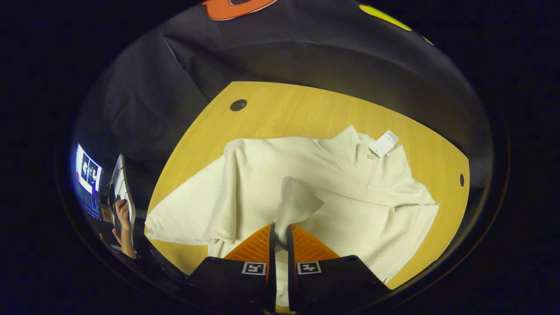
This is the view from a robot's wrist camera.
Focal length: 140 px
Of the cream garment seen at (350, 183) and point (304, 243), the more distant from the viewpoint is the cream garment seen at (350, 183).
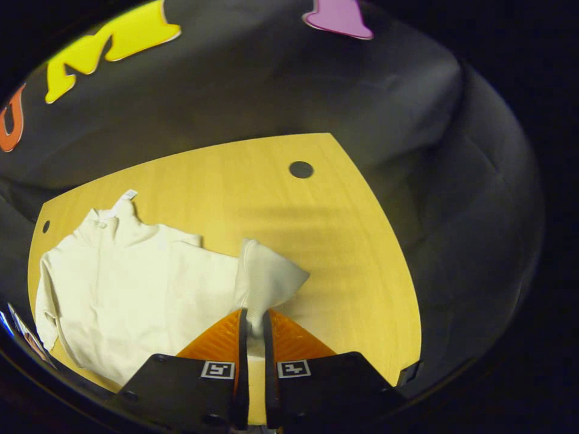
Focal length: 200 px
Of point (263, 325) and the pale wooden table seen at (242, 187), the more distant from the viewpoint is the pale wooden table seen at (242, 187).
